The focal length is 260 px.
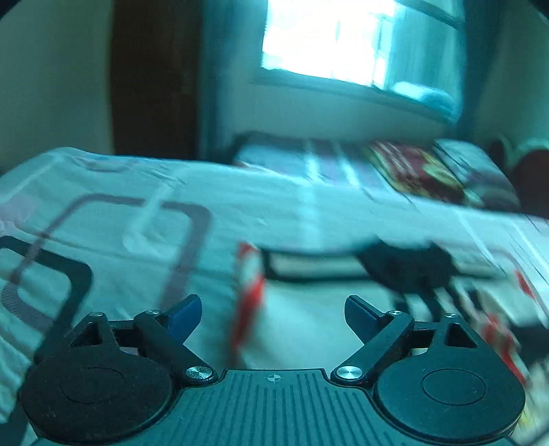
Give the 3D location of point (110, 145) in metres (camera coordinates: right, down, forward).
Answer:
(-1.452, -0.807, 1.804)

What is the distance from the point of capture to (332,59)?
5.093 ft

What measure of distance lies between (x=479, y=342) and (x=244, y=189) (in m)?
0.369

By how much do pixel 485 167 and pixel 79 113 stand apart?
2831 millimetres

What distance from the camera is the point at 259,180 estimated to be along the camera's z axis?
0.423 meters

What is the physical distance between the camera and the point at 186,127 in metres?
1.723

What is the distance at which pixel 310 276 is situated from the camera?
256mm

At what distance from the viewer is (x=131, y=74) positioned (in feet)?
4.802

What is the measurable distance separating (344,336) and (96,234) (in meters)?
0.308

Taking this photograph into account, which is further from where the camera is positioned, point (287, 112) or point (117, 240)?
point (287, 112)

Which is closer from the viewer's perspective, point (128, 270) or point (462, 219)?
point (128, 270)

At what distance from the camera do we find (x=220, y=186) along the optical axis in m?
0.395

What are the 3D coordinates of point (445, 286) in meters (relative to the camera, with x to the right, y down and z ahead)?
(0.207, 0.060, 0.259)

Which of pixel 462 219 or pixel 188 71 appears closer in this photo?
pixel 462 219

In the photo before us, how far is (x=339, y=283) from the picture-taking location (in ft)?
0.832

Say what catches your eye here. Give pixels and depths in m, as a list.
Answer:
- small white garment (308,319): 0.210 m

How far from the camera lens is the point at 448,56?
5.504 feet

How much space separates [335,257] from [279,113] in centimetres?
163.9
